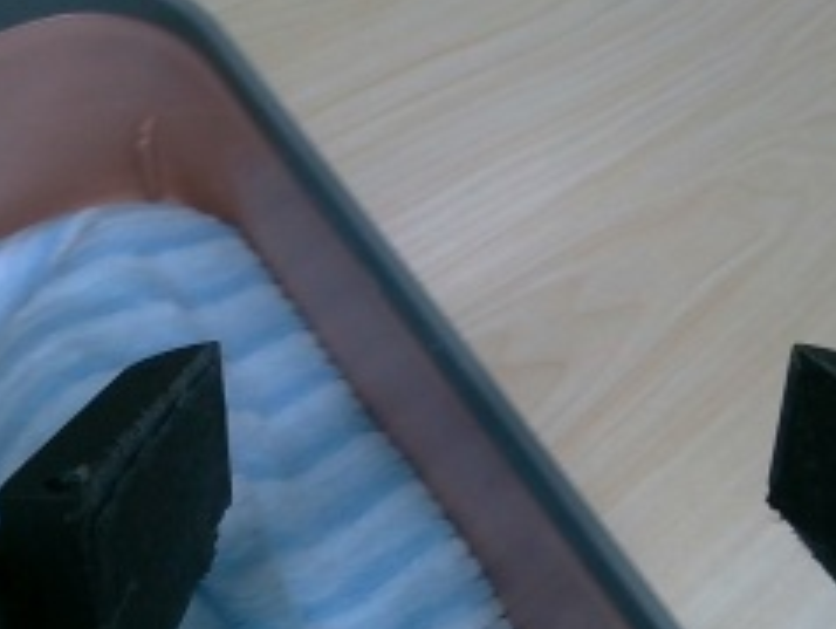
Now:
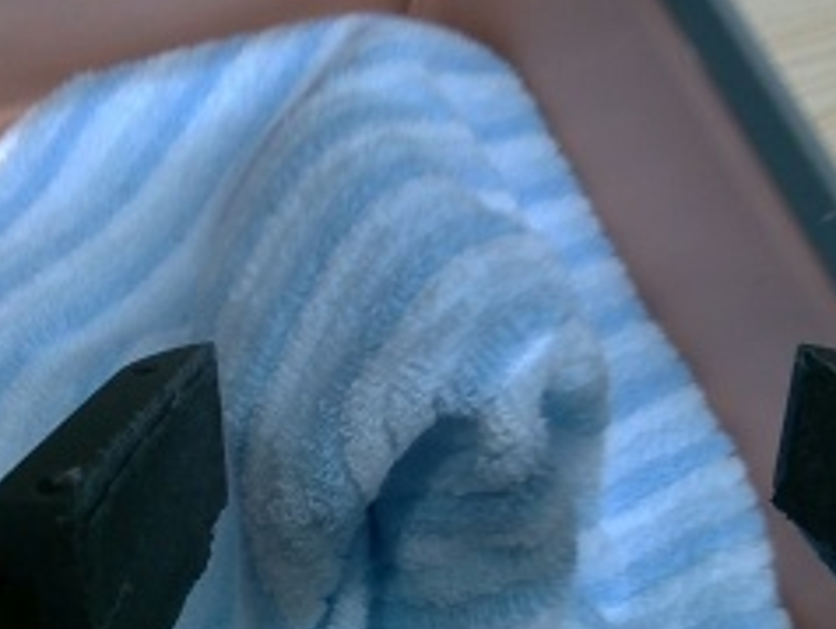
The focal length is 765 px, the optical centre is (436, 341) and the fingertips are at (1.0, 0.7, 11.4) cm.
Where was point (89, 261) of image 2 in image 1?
out of view
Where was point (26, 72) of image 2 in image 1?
out of view
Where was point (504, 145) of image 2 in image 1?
[227, 302]
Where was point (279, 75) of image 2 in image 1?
[26, 272]
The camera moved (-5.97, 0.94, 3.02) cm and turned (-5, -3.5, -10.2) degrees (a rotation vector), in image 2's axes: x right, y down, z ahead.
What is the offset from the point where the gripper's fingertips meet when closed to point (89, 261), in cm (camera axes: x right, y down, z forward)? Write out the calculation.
Match in image 1: out of view, so can't triangulate
Depth ≈ 18.5 cm
Right of the camera = (x - centre x) * depth / focal length = (89 - 436) * 18.5 / 765 = -8.4 cm
Down from the camera = (y - centre y) * depth / focal length = (261 - 341) * 18.5 / 765 = -1.9 cm
Offset = (right, down, depth) - fingertips = (-8.4, -1.9, 18.5) - (1.0, 0.7, 11.4) = (-9.4, -2.6, 7.1) cm
Would the fingertips close on that exact spot? no
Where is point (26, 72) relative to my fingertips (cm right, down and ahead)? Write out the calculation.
Match in image 1: out of view, so can't triangulate
Depth ≈ 18.8 cm
Right of the camera ≈ -10.2 cm
Down from the camera ≈ -6.7 cm
Offset = (right, down, depth) - fingertips = (-10.2, -6.7, 18.8) - (1.0, 0.7, 11.4) = (-11.2, -7.4, 7.4) cm
Would the fingertips close on that exact spot? no
